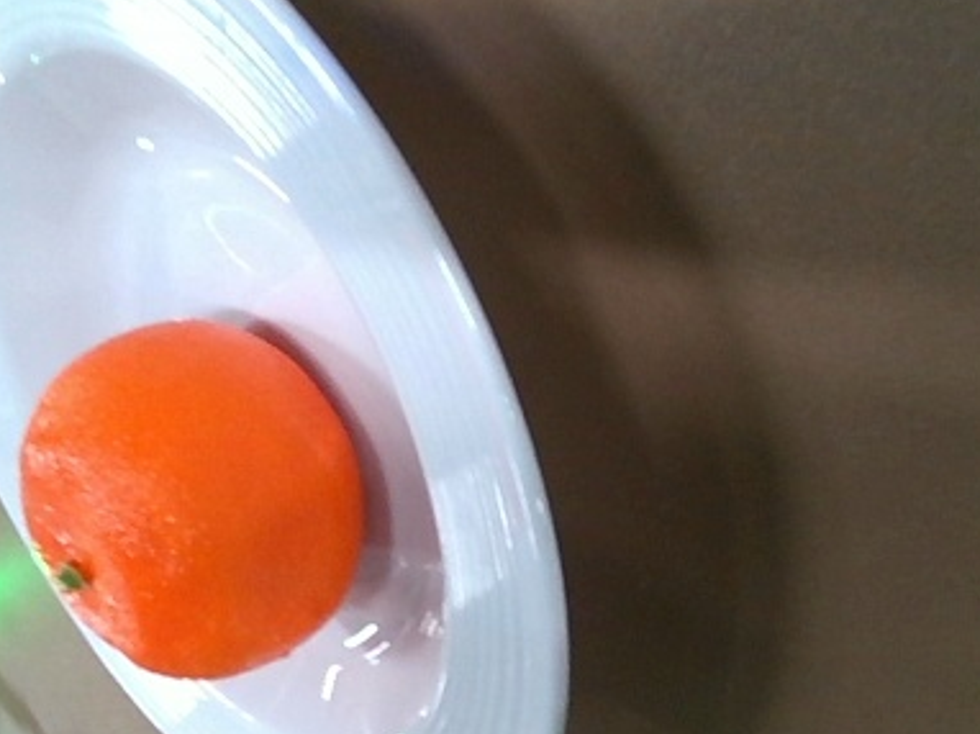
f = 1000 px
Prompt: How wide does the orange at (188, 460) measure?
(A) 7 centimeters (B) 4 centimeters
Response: A

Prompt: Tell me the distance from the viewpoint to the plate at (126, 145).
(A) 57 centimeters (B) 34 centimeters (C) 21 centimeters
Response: C

